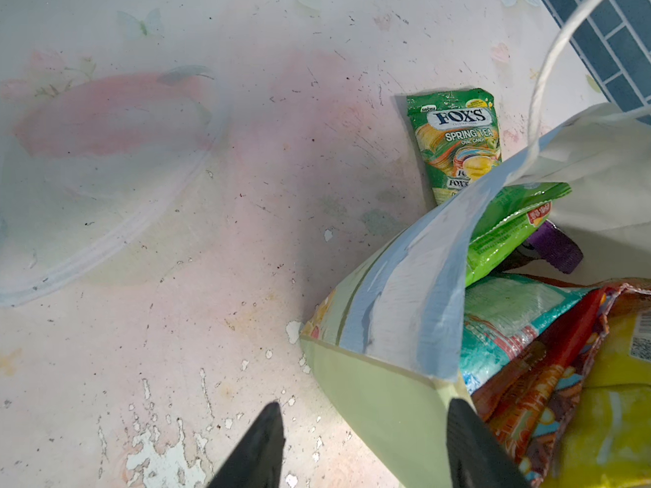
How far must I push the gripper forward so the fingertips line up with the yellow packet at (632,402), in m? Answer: 0.066 metres
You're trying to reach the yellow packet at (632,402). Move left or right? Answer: right
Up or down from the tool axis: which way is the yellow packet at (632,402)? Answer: down
